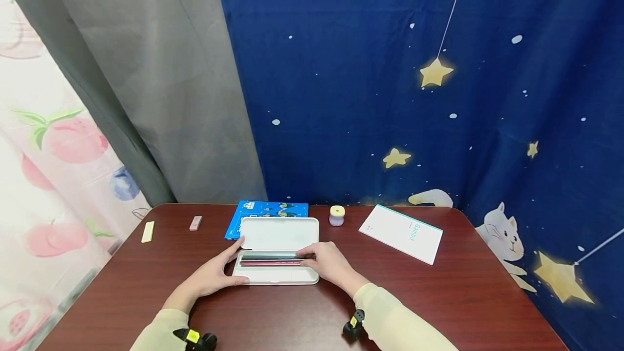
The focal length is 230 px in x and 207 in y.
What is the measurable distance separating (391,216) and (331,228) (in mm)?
193

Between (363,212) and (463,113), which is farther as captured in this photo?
(363,212)

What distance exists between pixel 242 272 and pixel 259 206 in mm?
231

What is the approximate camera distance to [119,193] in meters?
0.60

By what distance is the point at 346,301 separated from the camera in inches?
19.95

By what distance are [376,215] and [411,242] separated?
0.13 meters

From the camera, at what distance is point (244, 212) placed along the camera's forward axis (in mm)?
702

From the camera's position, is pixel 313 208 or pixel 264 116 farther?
pixel 313 208

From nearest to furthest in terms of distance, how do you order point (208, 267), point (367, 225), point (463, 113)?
point (208, 267) < point (463, 113) < point (367, 225)

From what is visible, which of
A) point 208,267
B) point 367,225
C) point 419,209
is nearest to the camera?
point 208,267

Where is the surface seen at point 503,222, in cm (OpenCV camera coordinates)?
(47.0, 13.4, 58.3)

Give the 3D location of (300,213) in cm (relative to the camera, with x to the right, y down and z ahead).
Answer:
(-5.4, 13.0, 70.4)

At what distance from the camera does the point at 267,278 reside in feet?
1.74

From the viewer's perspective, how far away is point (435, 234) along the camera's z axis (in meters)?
0.66

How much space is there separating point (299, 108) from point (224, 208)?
421mm

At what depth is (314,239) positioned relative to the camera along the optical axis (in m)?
0.60

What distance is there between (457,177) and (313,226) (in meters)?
0.46

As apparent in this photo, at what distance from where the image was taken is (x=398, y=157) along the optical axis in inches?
25.10

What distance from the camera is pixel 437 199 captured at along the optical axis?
0.76 meters

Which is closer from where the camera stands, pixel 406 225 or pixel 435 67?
pixel 435 67

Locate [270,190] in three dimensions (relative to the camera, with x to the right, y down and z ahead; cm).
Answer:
(-14.6, 5.2, 70.7)

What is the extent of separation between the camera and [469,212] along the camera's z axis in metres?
0.73

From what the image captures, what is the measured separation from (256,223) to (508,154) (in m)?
0.66
